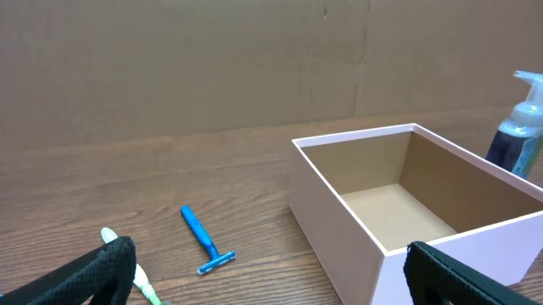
How far sideways must you move the gripper to be aligned with the toothbrush? A rough figure will do.
Answer:
Left 13 cm
How far sideways must you move the gripper to be aligned with the translucent bottle? A rough figure will do.
Answer:
Right 34 cm
How far sideways must you move the gripper to be aligned with the blue razor? A rough figure will do.
Answer:
Left 6 cm
How far sideways must you move the gripper to be aligned with the box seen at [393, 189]? A rough figure will do.
Answer:
Right 18 cm
Does the hand have to go higher or lower in its camera image to point at the toothbrush?
Answer:
Down
How far in front of the end effector tip, along its axis, is the toothbrush? A rough figure will do.
Answer:
11 cm
From the tips of the fingers, how far forward along the approach axis is the box? A rough figure will do.
Answer:
28 cm
